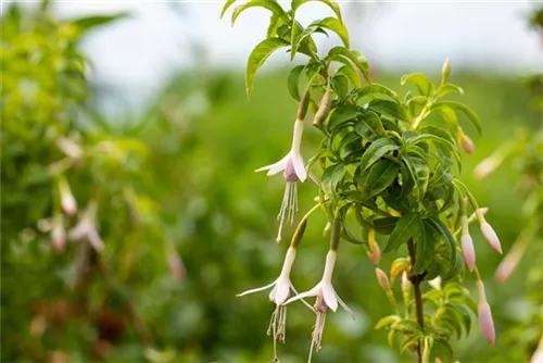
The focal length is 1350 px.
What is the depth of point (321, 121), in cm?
55.7
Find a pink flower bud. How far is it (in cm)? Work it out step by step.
Pixel: (487, 323)
Edge pixels: (482, 302), (491, 345)
Apparent span = sqrt((491 - 482)^2 + (345 - 302)^2) = 44 px
Actual span: about 1.9 cm
Distance from the camera = focal length * actual span / apparent span = 1350 * 1.9 / 44 = 58.3 cm
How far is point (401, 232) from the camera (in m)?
0.557
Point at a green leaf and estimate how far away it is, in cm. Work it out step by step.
Pixel: (261, 59)
Edge pixels: (247, 96), (274, 38)
Apparent span = sqrt((274 - 247)^2 + (96 - 38)^2) = 64 px
Actual span: about 2.7 cm
Distance from the camera = focal length * actual span / apparent span = 1350 * 2.7 / 64 = 57.0 cm
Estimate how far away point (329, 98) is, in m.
0.555
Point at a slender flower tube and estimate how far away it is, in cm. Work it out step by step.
Pixel: (290, 177)
Edge pixels: (279, 241), (297, 120)
Apparent span = sqrt((297 - 279)^2 + (241 - 120)^2) = 122 px
Actual span: about 5.2 cm
Distance from the camera = focal length * actual span / apparent span = 1350 * 5.2 / 122 = 57.5 cm
